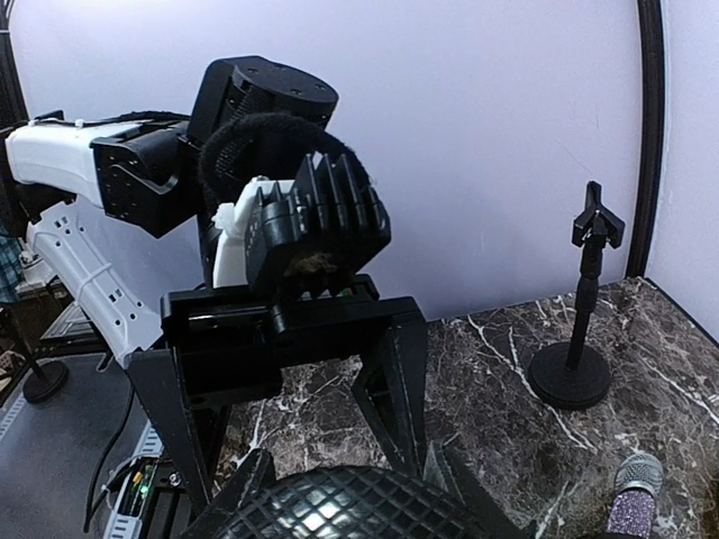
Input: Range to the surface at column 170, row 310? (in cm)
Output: Its depth is about 14.5 centimetres.
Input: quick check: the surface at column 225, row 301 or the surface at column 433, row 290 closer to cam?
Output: The surface at column 225, row 301 is in front.
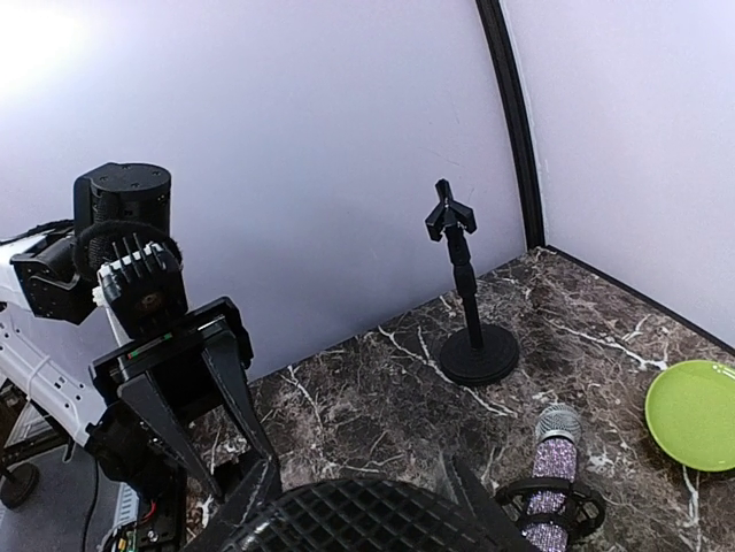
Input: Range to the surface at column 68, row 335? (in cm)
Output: Its depth is about 54.6 centimetres.
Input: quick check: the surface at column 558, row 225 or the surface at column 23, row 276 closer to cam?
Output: The surface at column 23, row 276 is in front.
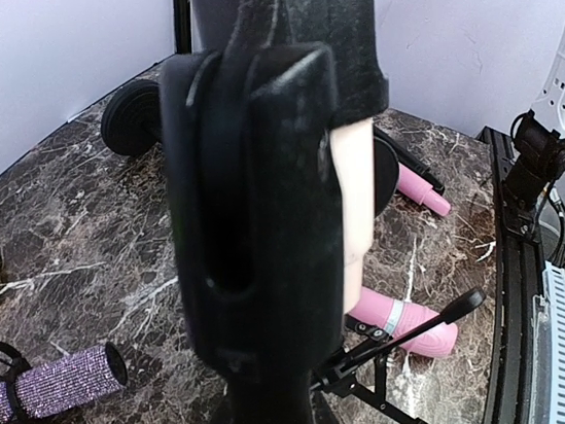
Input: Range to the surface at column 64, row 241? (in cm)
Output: Its depth is about 36.0 centimetres.
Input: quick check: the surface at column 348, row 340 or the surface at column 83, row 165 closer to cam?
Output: The surface at column 348, row 340 is in front.
